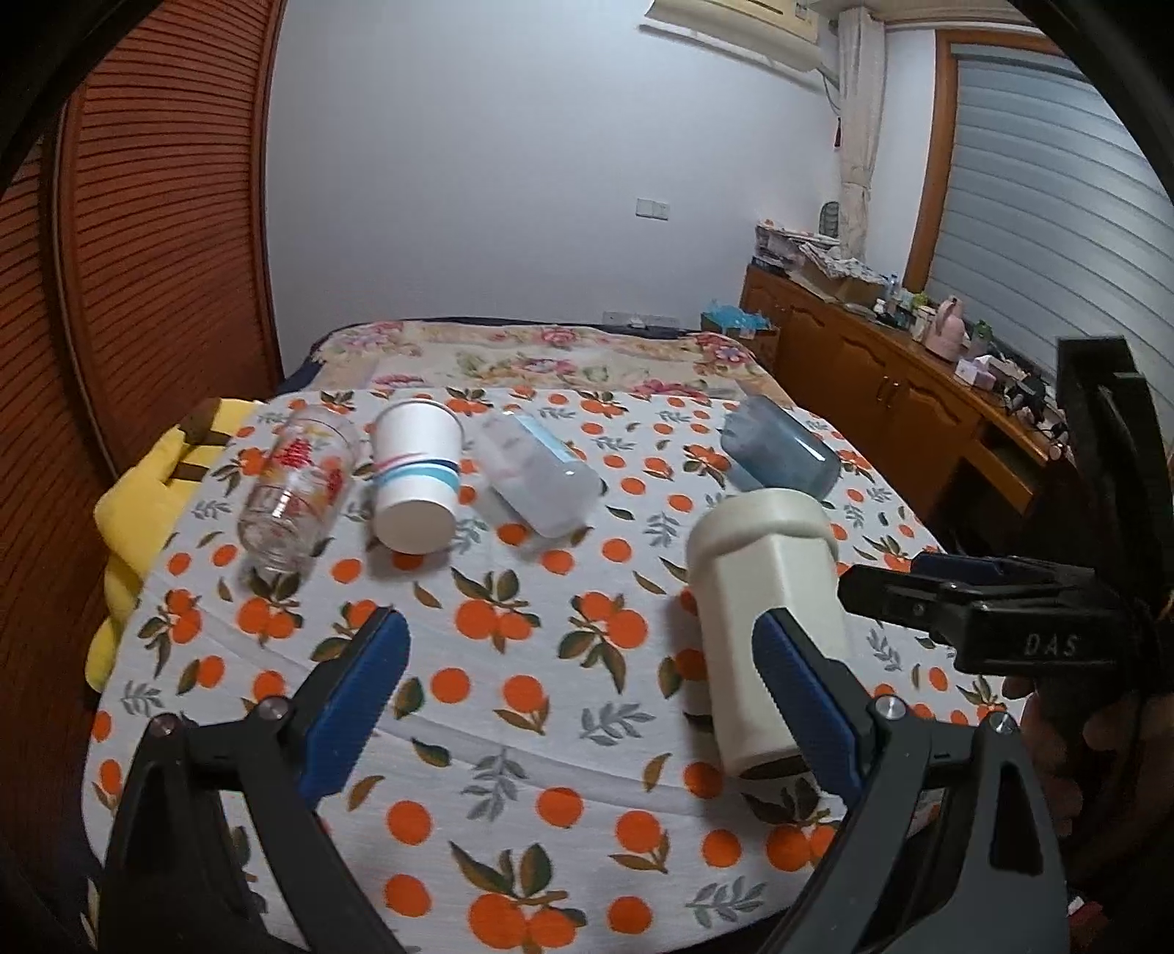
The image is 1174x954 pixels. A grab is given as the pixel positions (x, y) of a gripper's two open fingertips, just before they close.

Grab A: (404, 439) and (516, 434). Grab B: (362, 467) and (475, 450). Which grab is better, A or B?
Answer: B

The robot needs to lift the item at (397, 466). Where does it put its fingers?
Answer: [[359, 480], [476, 473]]

